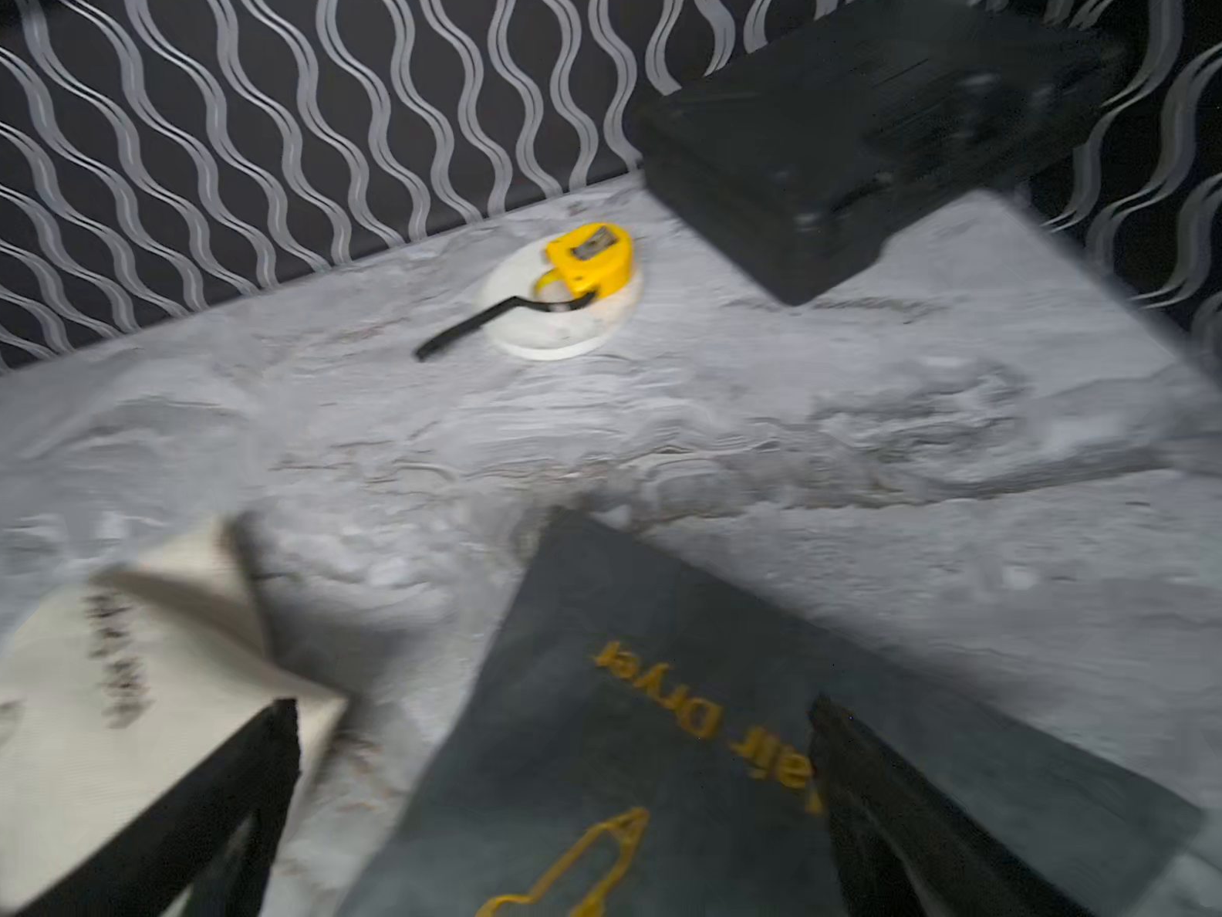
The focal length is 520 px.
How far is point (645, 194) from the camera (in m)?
0.446
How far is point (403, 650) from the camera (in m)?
0.274
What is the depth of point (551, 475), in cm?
31.3
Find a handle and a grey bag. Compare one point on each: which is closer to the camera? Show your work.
Handle: pixel (508, 304), depth ≈ 39.0 cm
Grey bag: pixel (616, 790), depth ≈ 16.2 cm
Comparison: 16.2 < 39.0
Answer: grey bag
